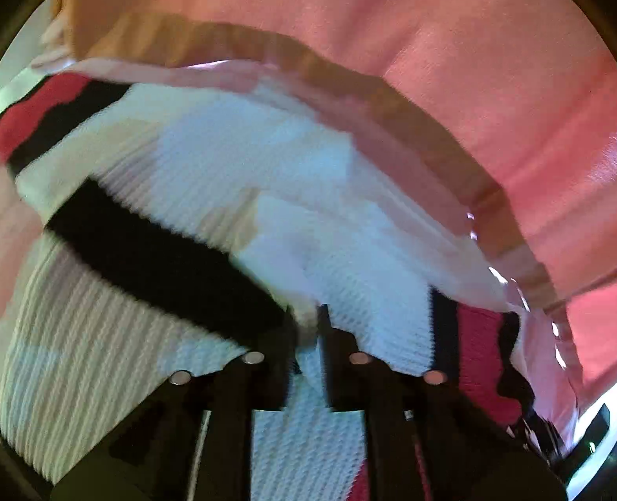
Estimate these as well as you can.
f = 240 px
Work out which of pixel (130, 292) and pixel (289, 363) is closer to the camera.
Pixel (289, 363).

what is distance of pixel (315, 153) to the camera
19.1 centimeters.

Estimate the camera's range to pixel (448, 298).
19.6 centimeters.

